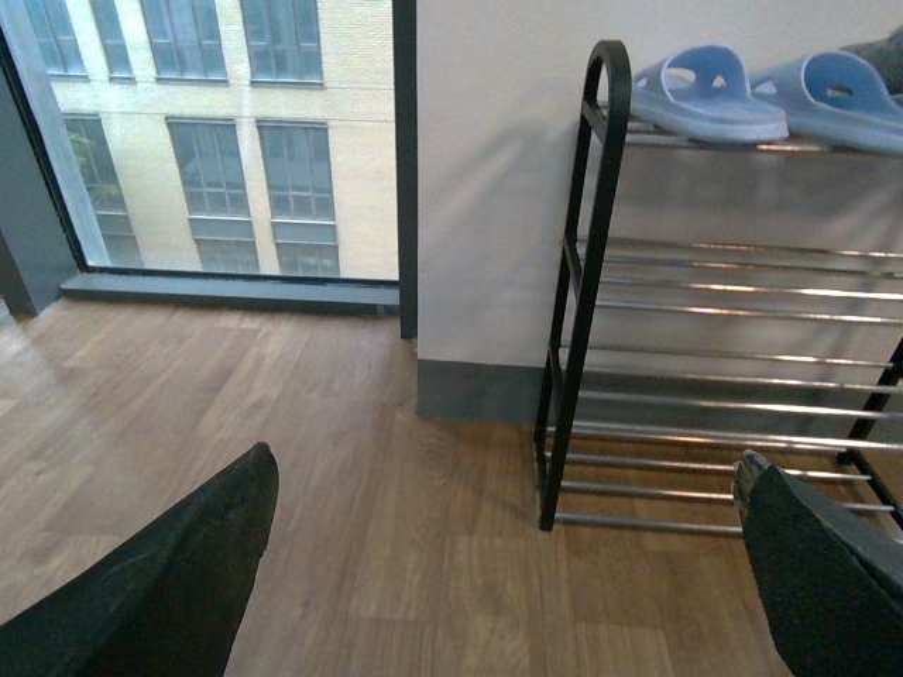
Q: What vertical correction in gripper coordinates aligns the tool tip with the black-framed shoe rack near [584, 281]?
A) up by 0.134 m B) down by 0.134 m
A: B
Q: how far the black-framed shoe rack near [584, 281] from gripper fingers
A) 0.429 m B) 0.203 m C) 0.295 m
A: A
